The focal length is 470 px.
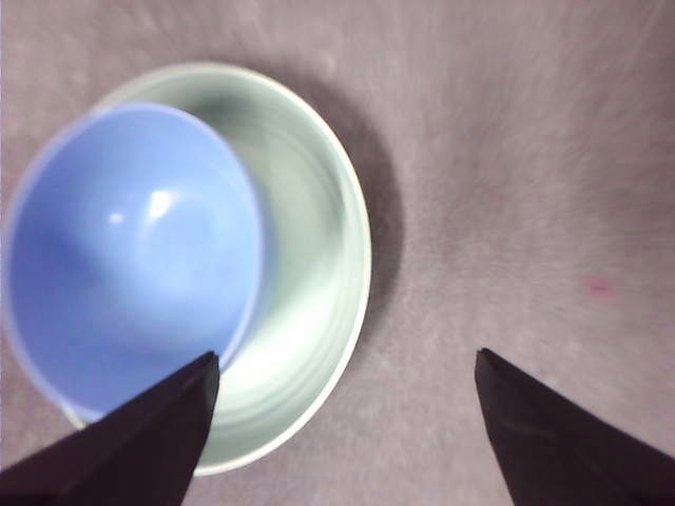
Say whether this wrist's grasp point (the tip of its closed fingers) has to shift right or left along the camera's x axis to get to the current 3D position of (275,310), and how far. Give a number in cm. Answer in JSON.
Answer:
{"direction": "left", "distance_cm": 3.6}

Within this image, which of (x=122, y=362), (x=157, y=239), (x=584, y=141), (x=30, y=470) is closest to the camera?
(x=30, y=470)

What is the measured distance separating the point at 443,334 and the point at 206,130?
0.447 ft

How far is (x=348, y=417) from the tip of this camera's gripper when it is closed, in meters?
0.112

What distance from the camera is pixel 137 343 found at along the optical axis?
244 millimetres

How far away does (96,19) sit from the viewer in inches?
11.55

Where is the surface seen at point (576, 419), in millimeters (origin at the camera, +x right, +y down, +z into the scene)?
(41, 30, 86)

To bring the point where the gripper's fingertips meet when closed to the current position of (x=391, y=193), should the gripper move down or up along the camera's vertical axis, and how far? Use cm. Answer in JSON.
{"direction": "up", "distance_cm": 5.7}

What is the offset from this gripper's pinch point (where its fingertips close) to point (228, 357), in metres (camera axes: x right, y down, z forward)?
(-0.052, 0.017, 0.084)

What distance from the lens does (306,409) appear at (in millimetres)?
213

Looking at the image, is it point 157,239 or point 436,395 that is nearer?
point 436,395

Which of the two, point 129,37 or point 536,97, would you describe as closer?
point 536,97

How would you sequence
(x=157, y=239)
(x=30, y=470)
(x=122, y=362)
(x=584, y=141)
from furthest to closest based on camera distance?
1. (x=157, y=239)
2. (x=122, y=362)
3. (x=584, y=141)
4. (x=30, y=470)

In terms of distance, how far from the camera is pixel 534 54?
0.696 ft

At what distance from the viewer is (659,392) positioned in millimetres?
187

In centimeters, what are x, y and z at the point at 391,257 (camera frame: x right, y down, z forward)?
(2.2, 0.3, 22.4)

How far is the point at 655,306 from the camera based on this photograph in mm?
190

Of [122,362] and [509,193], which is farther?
[122,362]

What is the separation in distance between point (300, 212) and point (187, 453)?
150 millimetres

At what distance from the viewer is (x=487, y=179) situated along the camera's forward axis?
213mm

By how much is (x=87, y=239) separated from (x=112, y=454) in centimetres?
20.6

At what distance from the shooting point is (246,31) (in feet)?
0.853

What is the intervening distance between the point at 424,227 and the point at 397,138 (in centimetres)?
4.5

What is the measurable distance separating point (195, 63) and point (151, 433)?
9.19 inches

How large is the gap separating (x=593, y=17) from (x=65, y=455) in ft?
0.789

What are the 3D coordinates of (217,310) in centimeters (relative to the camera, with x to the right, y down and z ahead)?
(-6.7, 3.1, 24.8)

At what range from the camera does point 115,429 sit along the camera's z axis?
0.084 meters
